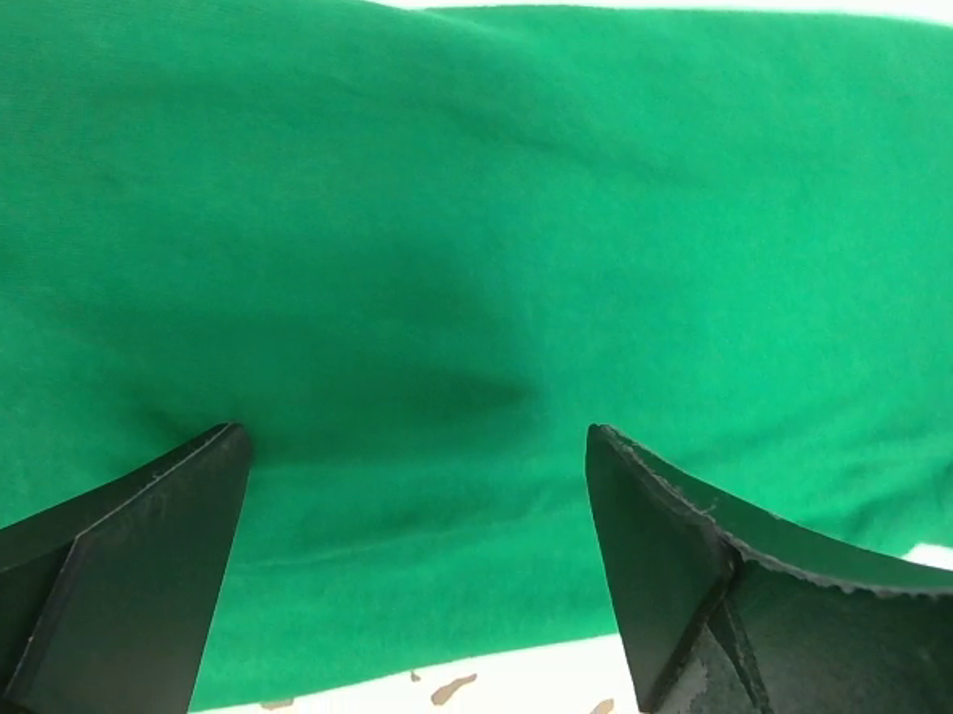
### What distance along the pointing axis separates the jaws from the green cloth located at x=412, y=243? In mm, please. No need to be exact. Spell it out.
twenty-nine millimetres

